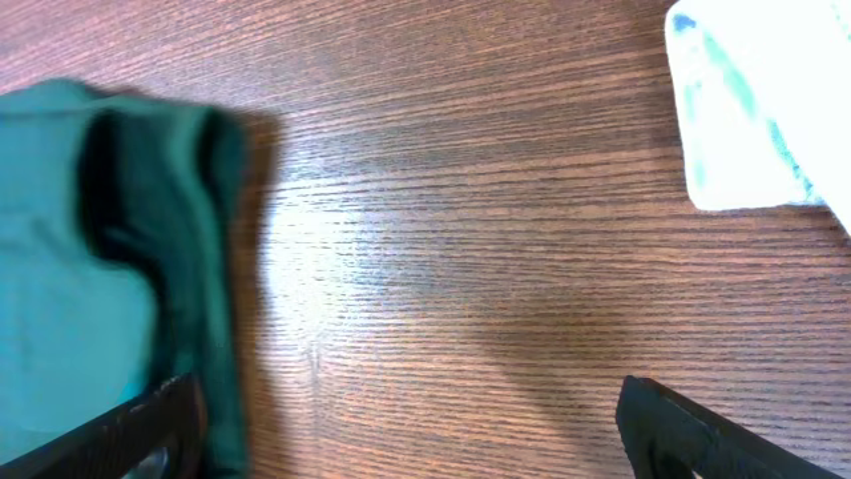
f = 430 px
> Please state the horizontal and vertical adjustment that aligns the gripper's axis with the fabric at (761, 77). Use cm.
right by 7.2; up by 6.5
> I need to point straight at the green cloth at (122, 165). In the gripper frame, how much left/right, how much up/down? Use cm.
left by 13.4; up by 2.1
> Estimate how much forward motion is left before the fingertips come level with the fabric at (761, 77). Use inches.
1.0
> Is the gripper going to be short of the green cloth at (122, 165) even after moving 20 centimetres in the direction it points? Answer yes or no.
no
